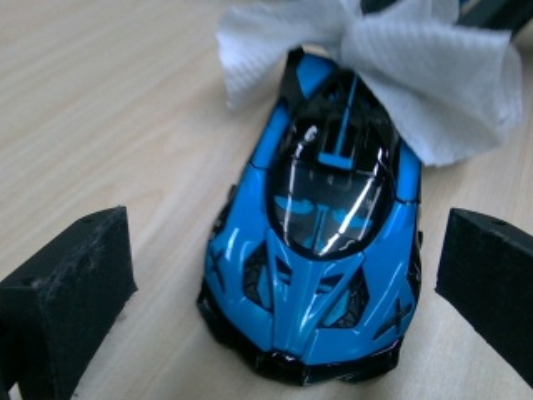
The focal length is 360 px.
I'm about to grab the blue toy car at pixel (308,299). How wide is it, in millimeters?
67 millimeters.
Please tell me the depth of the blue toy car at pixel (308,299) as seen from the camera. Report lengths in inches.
4.3 inches.
